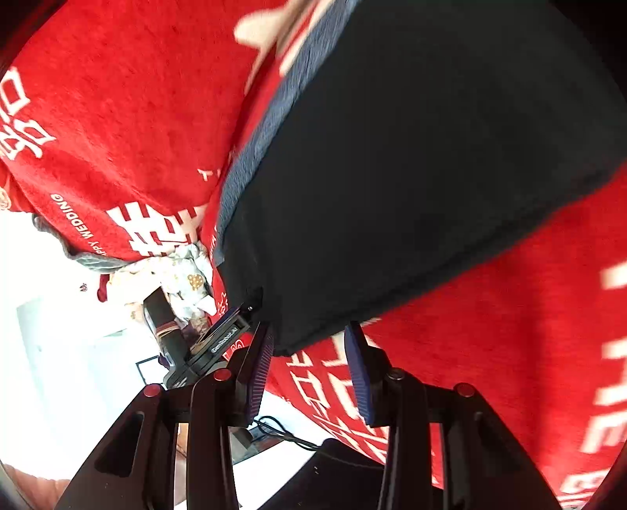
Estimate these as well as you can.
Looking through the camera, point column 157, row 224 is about 514 mm away.
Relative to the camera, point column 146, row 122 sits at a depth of 202 mm.
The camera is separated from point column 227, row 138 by 302 mm.
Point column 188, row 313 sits 745 mm from the camera.
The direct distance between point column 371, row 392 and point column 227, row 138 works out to 352 mm.
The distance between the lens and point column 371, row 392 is 74 mm.
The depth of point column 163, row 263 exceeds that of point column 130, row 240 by 120 mm.
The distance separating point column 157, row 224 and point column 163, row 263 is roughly 195 mm.
